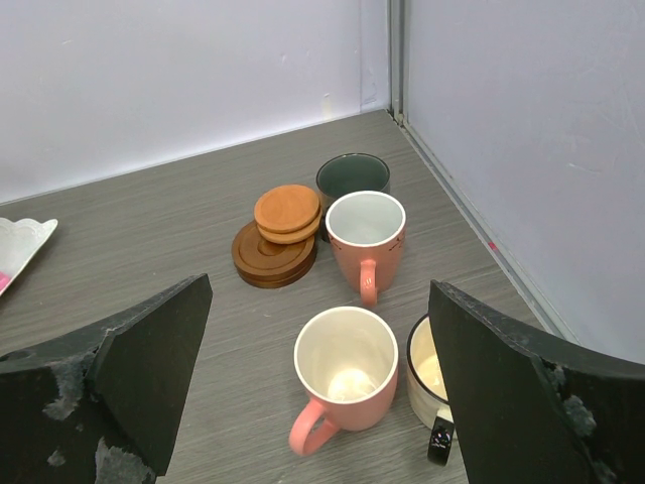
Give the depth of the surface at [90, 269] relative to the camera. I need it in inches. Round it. Roughly 22 inches.
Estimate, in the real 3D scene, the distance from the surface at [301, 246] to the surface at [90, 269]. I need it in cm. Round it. Roughly 31 centimetres.
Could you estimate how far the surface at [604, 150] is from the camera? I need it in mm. Roughly 336 millimetres.
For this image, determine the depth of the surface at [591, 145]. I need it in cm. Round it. Roughly 35 centimetres.
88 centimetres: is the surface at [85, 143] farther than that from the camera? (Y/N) N.
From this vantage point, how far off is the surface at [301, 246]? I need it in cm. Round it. Roughly 50 centimetres.
